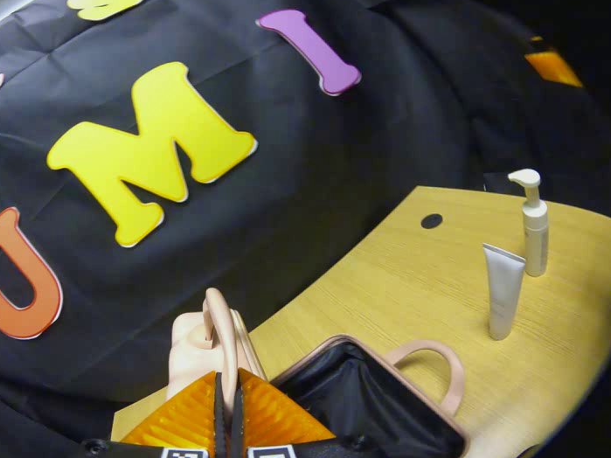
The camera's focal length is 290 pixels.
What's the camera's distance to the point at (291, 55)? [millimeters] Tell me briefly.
541 millimetres.
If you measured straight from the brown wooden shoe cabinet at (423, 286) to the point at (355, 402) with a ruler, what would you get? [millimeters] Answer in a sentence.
I can't find the brown wooden shoe cabinet in this picture.
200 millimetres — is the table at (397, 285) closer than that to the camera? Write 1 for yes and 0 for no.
0
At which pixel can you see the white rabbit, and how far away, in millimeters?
No white rabbit in view, so I can't say.
